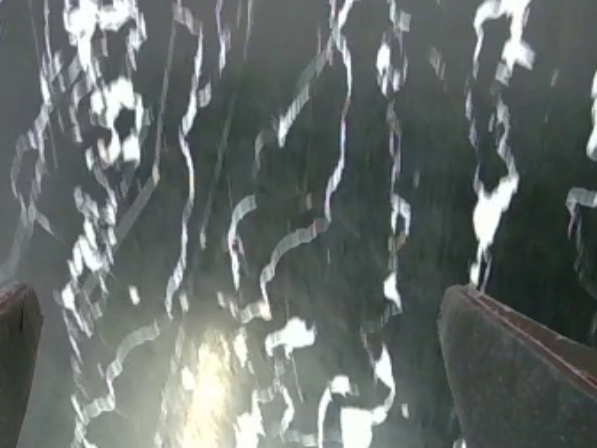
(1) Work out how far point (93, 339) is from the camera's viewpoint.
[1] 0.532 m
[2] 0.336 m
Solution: 2
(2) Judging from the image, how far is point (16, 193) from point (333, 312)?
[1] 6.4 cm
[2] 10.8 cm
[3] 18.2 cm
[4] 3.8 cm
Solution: 3
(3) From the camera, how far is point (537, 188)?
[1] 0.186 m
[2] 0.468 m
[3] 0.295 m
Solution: 3
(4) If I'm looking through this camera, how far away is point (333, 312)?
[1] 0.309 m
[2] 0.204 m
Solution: 1
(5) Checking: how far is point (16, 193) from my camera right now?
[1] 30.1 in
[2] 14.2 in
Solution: 2
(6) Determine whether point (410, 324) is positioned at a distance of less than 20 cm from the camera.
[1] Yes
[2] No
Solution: 2
